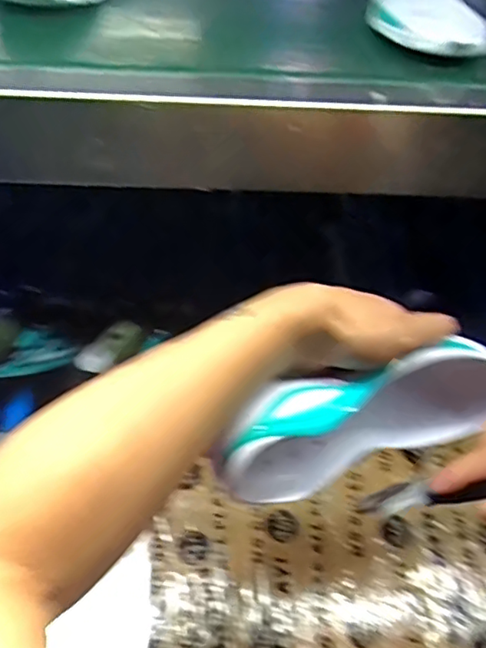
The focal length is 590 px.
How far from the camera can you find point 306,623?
0.55 m

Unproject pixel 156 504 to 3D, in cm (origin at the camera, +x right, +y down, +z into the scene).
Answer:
(-4.4, 9.2, 29.8)

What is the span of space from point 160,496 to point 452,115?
0.36 m

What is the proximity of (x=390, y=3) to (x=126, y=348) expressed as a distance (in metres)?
0.47

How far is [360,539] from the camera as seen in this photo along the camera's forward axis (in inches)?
23.53

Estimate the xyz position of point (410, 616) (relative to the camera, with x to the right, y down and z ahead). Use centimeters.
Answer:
(15.5, 27.1, 56.0)

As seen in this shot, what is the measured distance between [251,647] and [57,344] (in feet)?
1.32

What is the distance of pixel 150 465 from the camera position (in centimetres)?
29.6

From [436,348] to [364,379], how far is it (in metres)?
0.07

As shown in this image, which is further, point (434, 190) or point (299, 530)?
point (299, 530)

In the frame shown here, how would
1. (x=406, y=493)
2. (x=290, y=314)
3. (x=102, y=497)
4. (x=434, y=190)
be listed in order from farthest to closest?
1. (x=434, y=190)
2. (x=406, y=493)
3. (x=290, y=314)
4. (x=102, y=497)

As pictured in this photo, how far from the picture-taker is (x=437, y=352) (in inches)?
16.57

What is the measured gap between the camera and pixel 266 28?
80.6 centimetres

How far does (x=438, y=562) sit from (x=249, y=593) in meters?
0.19

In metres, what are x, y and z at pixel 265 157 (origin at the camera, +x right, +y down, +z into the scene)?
(0.021, -0.162, 0.570)

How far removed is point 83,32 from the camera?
525 millimetres

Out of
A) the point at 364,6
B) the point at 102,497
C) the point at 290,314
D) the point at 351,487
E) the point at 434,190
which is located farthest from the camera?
the point at 351,487

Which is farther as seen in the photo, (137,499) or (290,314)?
(290,314)

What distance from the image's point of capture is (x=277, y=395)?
1.245 feet

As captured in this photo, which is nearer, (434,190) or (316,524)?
(434,190)

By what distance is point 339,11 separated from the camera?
2.032 ft

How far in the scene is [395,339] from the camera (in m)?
0.39

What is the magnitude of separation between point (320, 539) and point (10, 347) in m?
0.41
